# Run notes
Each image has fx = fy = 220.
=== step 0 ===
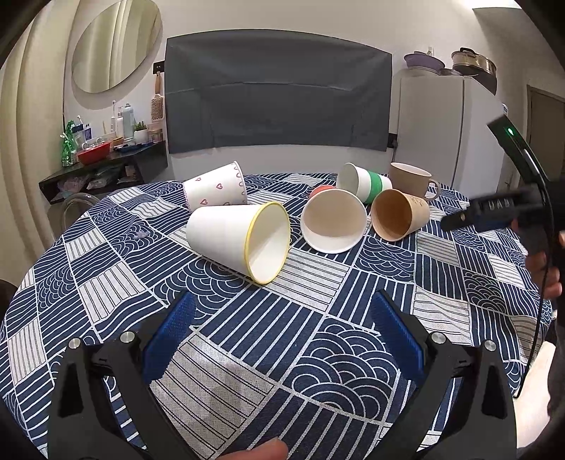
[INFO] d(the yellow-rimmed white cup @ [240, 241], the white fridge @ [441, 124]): 1072 mm.
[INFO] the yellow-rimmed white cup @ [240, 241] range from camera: 169 mm.
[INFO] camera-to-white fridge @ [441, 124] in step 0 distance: 715 mm.
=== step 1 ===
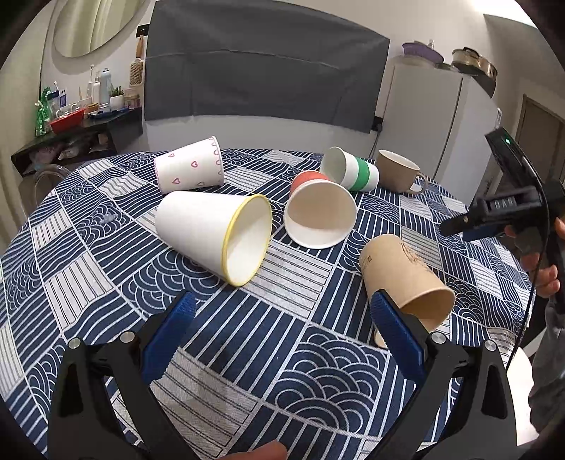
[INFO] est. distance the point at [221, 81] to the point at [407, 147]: 938 mm.
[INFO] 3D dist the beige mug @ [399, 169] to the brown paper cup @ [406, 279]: 325 mm.
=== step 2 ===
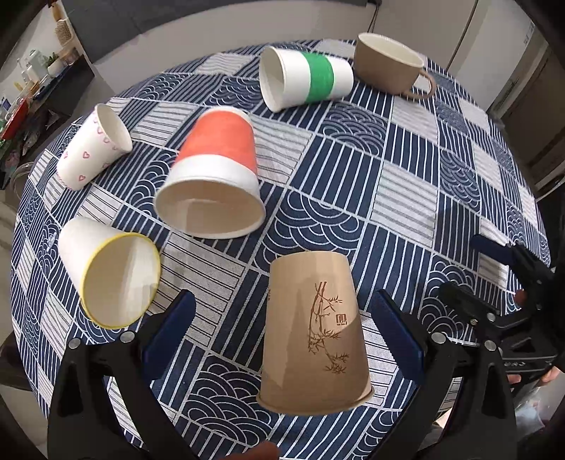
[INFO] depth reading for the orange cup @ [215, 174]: 110 mm.
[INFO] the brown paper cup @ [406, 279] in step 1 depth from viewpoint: 133 mm.
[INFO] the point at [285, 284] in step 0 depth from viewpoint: 205 mm.
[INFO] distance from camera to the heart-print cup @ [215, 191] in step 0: 306 mm.
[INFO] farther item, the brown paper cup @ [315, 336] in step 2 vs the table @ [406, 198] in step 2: The table.
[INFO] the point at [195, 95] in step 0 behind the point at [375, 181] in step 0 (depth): 457 mm.
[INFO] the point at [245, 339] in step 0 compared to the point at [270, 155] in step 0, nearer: The point at [245, 339] in step 0.
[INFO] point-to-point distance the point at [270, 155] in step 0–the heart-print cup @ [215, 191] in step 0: 778 mm.
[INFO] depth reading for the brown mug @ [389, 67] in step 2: 193 mm.
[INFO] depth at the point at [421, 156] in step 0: 911 mm.
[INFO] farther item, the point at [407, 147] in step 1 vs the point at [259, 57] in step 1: The point at [407, 147] in step 1.
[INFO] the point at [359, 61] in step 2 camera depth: 215 mm.
